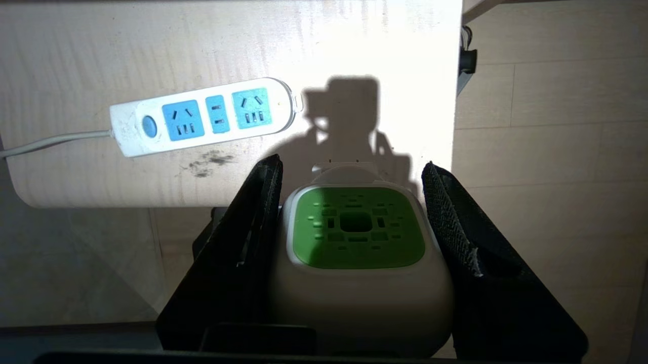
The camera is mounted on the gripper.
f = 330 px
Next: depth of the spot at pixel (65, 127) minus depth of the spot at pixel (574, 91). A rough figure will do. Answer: Approximately -0.71 metres.
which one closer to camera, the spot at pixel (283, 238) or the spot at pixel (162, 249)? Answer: The spot at pixel (283, 238).
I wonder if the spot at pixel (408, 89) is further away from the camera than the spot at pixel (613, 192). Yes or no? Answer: No.
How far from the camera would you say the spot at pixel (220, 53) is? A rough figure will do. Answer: Approximately 0.35 metres.
